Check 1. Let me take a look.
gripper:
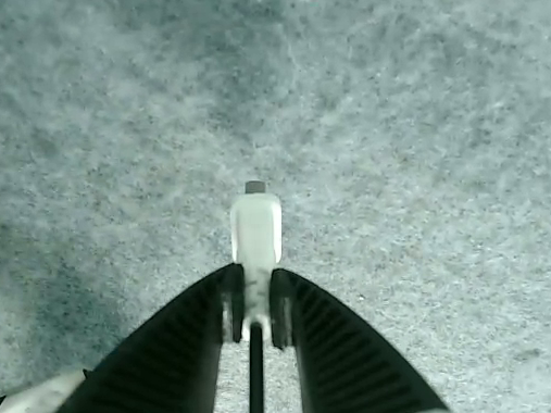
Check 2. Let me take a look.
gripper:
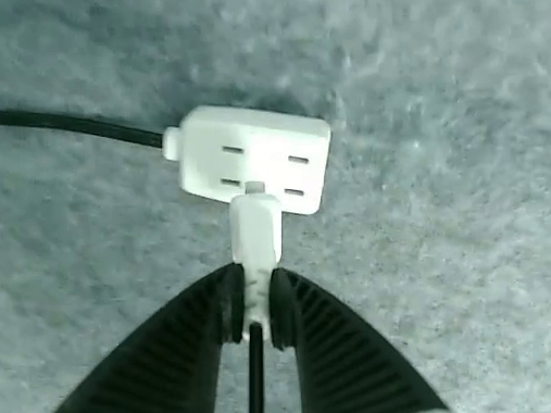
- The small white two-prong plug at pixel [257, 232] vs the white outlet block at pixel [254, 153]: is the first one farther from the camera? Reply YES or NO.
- NO.
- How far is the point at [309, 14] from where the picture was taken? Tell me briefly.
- About 6.3 inches.
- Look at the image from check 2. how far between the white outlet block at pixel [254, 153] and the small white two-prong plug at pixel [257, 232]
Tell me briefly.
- ~1.5 inches
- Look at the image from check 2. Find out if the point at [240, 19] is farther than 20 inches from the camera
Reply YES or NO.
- NO.
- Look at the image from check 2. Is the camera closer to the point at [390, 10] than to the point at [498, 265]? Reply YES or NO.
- YES.
